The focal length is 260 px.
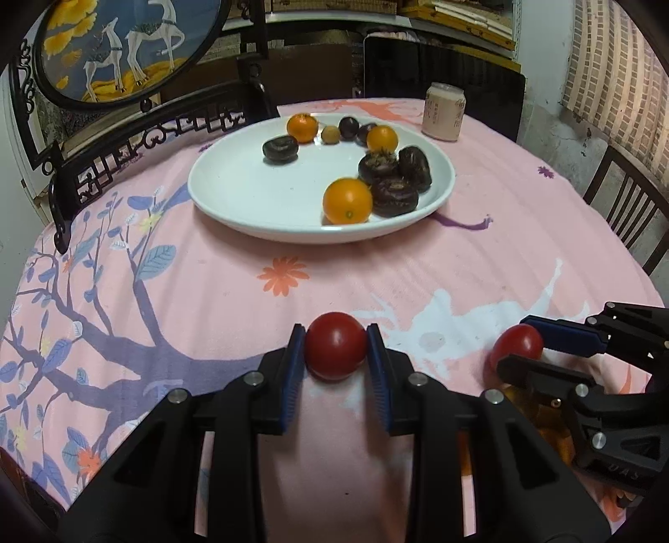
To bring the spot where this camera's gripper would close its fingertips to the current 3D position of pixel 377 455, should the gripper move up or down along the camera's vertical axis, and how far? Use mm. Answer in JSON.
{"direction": "down", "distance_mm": 55}

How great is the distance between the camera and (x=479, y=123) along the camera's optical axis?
431mm

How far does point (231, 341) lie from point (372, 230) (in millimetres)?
105

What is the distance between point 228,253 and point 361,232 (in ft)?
0.32

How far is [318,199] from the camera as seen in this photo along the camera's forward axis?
0.706 ft

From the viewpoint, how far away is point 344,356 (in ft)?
0.35

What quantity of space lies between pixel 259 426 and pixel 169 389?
86mm

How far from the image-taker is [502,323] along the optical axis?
141mm

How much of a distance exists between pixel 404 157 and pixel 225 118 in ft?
0.99

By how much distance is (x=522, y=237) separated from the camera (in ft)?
0.64

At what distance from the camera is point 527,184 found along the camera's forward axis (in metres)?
0.27

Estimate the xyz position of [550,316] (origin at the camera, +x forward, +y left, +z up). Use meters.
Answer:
(0.140, -0.164, -0.039)

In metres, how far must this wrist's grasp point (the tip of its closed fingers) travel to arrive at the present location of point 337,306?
0.02

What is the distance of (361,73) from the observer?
2.828 ft

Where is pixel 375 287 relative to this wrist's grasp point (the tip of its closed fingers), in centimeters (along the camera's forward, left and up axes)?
(3.0, -2.6, 2.0)

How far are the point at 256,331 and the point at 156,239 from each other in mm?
137

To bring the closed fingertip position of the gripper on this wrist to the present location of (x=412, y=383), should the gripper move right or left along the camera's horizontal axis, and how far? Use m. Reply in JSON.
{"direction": "right", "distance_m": 0.026}

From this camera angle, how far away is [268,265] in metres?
0.17

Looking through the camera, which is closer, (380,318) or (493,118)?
(380,318)

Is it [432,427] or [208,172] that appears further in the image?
[208,172]

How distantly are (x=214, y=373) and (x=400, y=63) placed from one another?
107.18 inches

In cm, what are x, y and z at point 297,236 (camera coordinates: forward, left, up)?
(14.9, 2.2, 1.7)

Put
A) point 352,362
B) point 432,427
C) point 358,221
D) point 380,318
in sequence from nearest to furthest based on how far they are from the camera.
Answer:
1. point 432,427
2. point 352,362
3. point 380,318
4. point 358,221

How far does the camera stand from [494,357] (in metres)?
0.11

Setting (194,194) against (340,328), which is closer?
(340,328)

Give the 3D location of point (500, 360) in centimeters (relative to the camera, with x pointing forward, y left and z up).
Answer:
(10.3, -8.3, -4.8)

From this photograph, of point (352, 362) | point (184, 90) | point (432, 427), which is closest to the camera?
point (432, 427)
